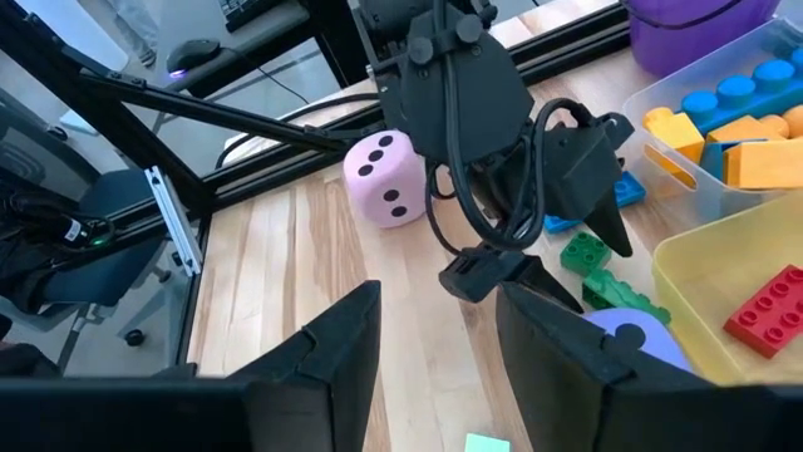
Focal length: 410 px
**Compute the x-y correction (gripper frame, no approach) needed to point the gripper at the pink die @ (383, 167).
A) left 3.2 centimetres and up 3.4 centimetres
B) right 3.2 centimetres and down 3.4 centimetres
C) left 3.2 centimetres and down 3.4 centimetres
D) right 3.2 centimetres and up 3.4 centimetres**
C

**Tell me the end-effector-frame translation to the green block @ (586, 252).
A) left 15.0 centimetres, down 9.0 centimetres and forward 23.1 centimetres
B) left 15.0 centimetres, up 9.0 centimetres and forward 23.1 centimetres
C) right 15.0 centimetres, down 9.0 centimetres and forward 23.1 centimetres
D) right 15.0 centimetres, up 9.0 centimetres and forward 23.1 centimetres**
C

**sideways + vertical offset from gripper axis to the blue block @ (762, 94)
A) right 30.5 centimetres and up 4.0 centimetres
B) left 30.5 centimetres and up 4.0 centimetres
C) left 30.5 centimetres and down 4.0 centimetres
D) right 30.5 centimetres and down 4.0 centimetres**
A

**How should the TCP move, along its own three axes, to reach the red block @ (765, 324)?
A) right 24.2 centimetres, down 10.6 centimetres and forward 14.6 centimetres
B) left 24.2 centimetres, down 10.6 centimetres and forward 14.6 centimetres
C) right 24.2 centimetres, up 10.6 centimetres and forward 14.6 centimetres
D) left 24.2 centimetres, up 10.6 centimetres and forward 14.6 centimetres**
A

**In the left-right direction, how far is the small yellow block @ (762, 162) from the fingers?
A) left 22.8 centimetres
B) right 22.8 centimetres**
B

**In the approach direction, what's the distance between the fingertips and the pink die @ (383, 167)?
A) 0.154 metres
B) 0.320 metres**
B

